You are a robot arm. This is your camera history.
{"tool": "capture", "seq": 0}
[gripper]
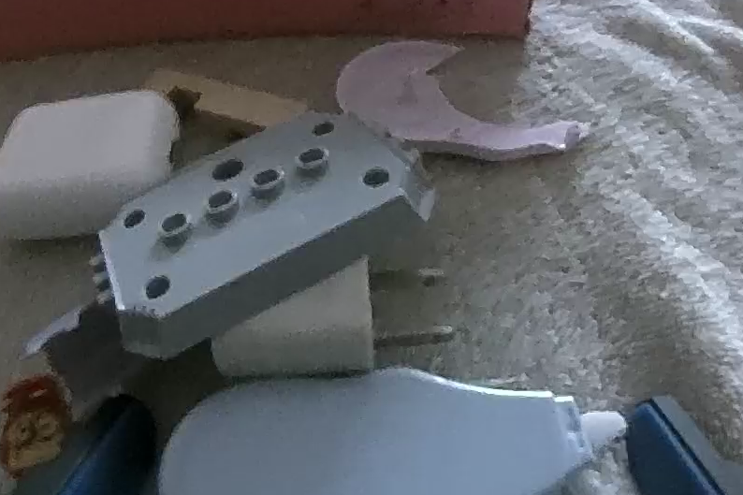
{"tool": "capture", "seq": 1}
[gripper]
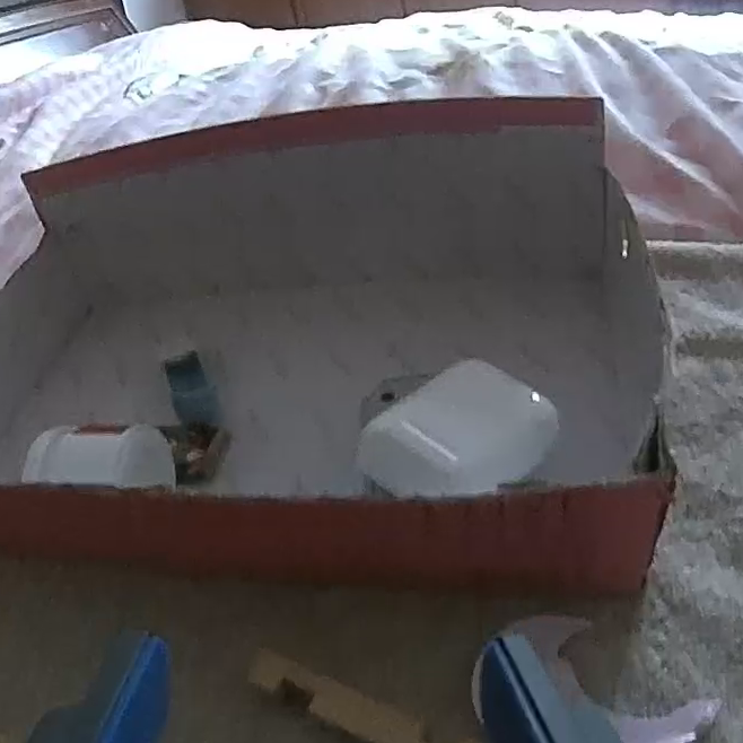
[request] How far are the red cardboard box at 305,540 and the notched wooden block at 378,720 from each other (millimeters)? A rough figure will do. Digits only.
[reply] 54
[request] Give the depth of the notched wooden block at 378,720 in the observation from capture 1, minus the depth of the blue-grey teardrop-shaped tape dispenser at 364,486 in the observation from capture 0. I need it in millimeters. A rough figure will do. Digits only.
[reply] 86
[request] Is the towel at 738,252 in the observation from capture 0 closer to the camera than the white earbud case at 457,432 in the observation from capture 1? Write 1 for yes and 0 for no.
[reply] 1
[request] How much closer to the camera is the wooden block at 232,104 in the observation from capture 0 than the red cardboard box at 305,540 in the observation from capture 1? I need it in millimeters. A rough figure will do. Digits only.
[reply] 48
